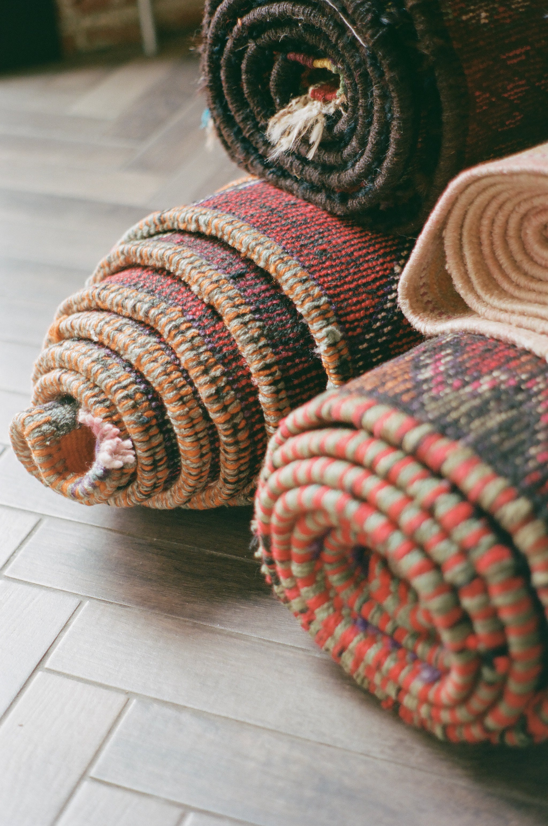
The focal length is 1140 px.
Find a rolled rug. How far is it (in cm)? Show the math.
Position in the image: (206, 349)
Endpoints: (30, 471), (378, 233)
Apparent size = √((378 − 30)² + (471 − 233)²) = 422 px
Real size ≈ 30.4 cm
Depth = focal length × real size / apparent size = 1140 × 30.4 / 422 = 82.1 cm
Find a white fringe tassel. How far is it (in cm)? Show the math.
Position in the image: (299, 125)
Endpoints: (269, 155), (340, 96)
Apparent size = √((340 − 269)² + (155 − 96)²) = 92 px
Real size ≈ 6.9 cm
Depth = focal length × real size / apparent size = 1140 × 6.9 / 92 = 85.5 cm
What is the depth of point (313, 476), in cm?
69.0
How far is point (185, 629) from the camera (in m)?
0.82
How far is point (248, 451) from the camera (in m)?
0.83
